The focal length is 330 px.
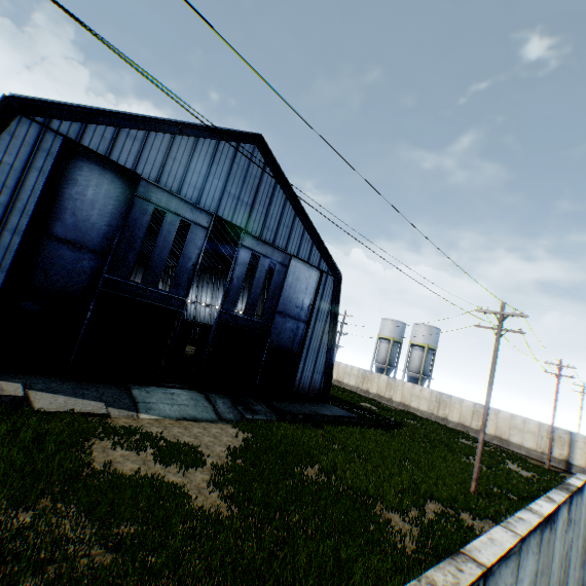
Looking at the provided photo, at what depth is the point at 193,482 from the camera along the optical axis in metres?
10.6

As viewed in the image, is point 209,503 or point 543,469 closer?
point 209,503

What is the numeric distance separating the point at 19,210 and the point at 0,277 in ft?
9.63

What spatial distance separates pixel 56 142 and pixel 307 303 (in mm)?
18488

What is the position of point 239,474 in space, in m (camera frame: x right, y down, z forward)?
(-1.84, 6.17, 11.40)

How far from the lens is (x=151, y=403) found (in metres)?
16.3

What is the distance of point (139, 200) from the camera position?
670 inches

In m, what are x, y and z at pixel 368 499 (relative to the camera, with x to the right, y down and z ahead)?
(2.84, 7.71, 12.61)

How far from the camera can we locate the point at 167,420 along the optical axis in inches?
609

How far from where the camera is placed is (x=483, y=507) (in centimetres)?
1472

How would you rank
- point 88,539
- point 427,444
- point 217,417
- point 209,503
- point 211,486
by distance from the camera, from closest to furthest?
point 88,539 → point 209,503 → point 211,486 → point 217,417 → point 427,444

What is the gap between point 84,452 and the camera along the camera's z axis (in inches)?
406

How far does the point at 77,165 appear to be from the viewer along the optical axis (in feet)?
51.1

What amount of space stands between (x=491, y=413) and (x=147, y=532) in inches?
1562

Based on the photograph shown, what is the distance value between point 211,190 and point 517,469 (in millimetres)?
31348

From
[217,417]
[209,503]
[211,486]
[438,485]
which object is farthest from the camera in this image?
[217,417]

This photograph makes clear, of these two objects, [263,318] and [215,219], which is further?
[215,219]

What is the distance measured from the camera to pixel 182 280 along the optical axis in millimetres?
18989

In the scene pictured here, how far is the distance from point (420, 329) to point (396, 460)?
3519 centimetres

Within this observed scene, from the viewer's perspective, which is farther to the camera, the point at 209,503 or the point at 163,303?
the point at 163,303

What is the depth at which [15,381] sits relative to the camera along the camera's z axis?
1305 cm

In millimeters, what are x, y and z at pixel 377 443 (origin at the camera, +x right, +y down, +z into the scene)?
(5545, 9796, 21856)

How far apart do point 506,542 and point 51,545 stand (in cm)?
790
